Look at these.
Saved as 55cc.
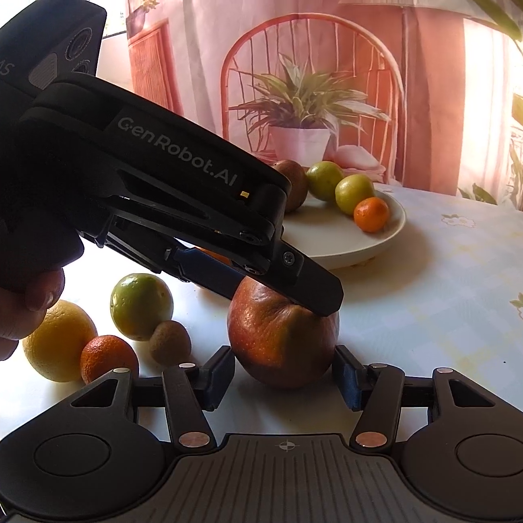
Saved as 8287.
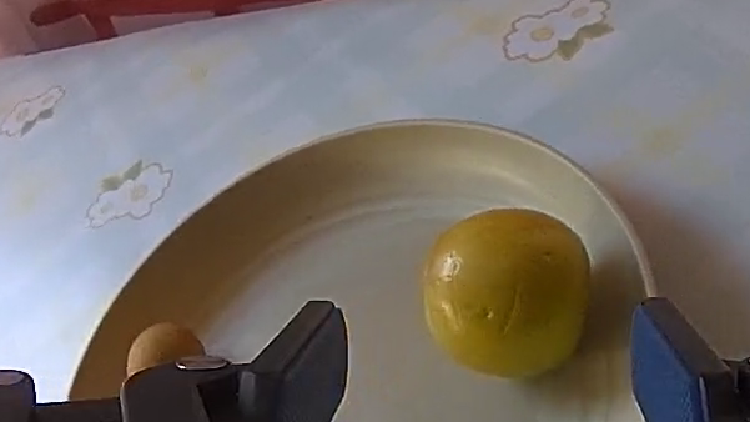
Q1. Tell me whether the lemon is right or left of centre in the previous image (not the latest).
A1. left

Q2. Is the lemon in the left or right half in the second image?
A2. right

